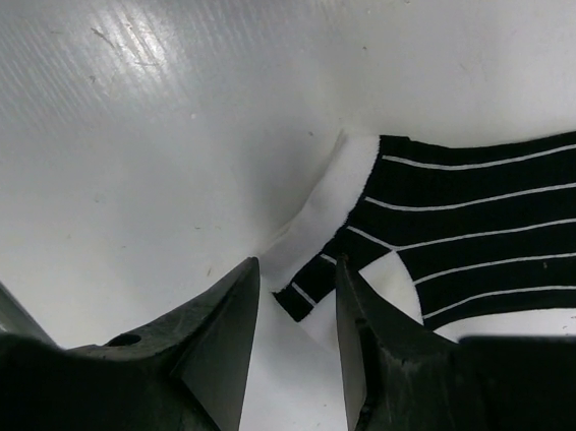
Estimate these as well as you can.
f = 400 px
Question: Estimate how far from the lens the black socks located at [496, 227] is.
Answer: 15.9cm

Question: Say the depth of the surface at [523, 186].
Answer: 15.3cm

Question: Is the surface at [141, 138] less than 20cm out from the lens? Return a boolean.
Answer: True

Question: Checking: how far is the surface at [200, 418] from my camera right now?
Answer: 7.9cm

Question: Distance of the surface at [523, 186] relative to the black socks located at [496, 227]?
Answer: 1.9cm

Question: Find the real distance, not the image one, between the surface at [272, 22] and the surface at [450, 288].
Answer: 12.6cm

